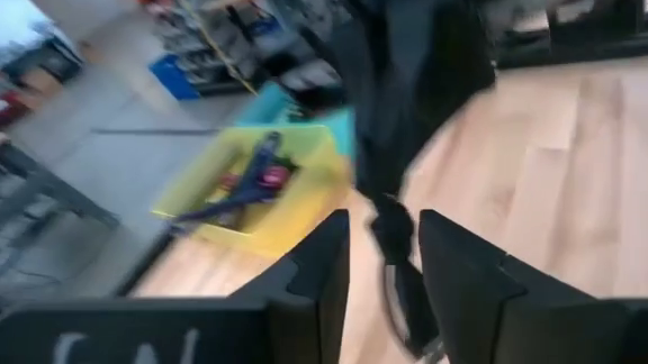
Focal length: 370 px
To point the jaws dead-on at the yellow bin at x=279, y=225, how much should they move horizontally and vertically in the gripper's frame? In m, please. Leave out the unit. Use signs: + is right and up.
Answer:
(-0.099, -0.158)
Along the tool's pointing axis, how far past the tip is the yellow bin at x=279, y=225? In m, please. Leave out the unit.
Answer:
0.283
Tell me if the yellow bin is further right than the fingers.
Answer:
no
